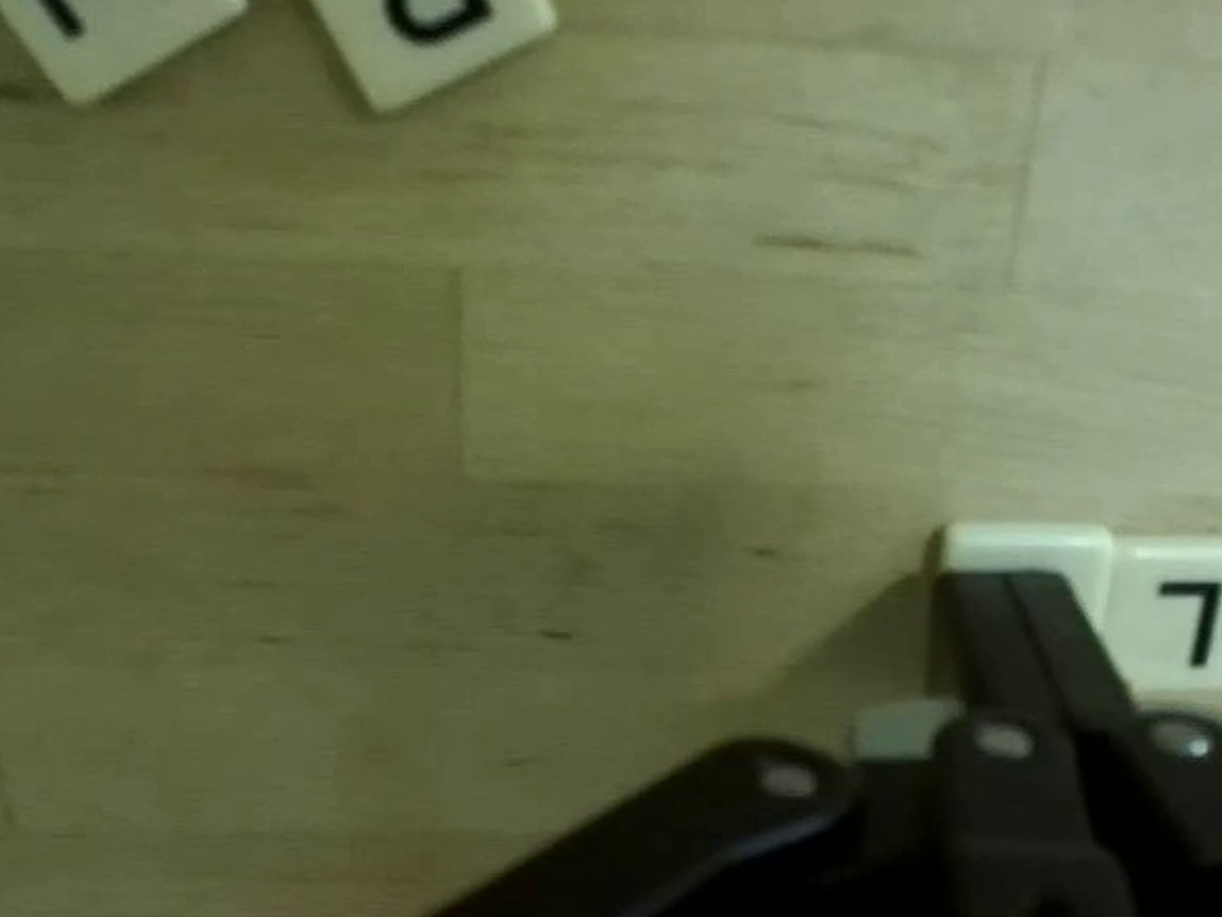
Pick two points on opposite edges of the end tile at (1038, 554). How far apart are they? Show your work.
Actual span ≈ 1.9 cm
Edges: (953, 525), (1112, 580)
Span in the image = √((1112 − 953)² + (580 − 525)²) = 168 px
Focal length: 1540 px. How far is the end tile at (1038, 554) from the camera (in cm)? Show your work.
Depth = focal length × actual span ÷ span in the image = 1540 × 1.9 ÷ 168 = 17.4 cm
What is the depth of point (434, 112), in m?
0.145
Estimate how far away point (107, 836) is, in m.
0.178
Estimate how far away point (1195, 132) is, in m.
0.152
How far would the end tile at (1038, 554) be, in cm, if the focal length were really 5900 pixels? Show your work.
Depth = focal length × actual span ÷ span in the image = 5900 × 1.9 ÷ 168 = 66.7 cm
